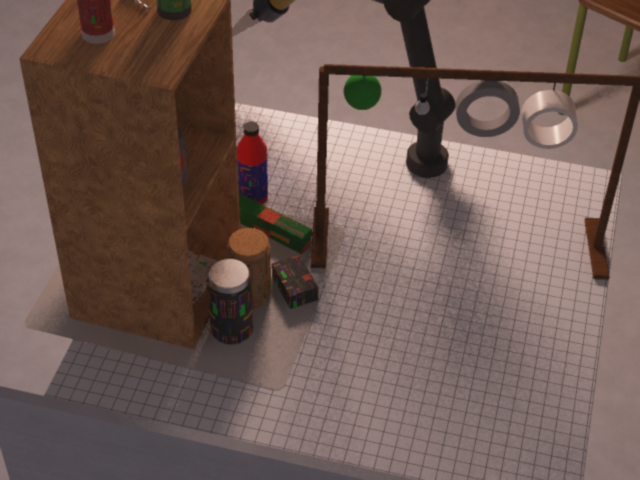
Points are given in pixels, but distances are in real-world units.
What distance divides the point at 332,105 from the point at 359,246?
1718 millimetres

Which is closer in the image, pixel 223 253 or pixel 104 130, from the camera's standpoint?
pixel 104 130

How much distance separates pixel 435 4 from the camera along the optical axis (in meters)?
4.50

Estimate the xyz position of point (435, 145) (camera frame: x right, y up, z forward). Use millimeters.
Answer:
(236, 193, 2538)

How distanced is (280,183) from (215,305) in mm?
452

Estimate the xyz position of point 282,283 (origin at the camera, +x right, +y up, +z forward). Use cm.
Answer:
(-7.0, -8.1, 231.8)

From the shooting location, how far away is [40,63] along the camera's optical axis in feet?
6.11

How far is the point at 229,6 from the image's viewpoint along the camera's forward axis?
2.00 metres

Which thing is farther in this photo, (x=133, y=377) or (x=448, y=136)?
(x=448, y=136)

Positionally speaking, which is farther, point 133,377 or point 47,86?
point 133,377

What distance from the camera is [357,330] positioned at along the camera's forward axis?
228.8 centimetres

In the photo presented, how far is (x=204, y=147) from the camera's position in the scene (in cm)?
217.7

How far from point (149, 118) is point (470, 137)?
2250 millimetres

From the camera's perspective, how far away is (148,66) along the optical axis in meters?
1.86

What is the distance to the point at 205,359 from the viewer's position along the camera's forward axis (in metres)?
2.23

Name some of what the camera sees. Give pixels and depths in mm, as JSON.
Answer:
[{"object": "box", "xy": [295, 281], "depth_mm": 2319}]

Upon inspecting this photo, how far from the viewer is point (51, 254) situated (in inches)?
141.82

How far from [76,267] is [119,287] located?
8.3 centimetres
